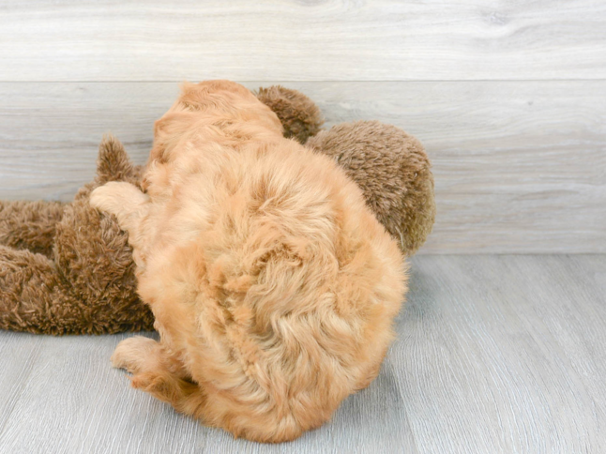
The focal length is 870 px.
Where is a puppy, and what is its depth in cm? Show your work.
Location: (251, 269)
Edges: (192, 86), (302, 430)
Size in the image = √((302 - 192)² + (430 - 86)²) = 361 px
Physical size ≈ 24.0 cm
Depth = focal length · physical size / size in the image = 870 · 24.0 / 361 = 57.8 cm
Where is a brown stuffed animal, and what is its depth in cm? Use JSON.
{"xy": [90, 241], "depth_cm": 69.6}
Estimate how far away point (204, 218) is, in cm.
58.2
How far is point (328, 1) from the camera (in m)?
0.77
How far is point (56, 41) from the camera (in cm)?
77.9
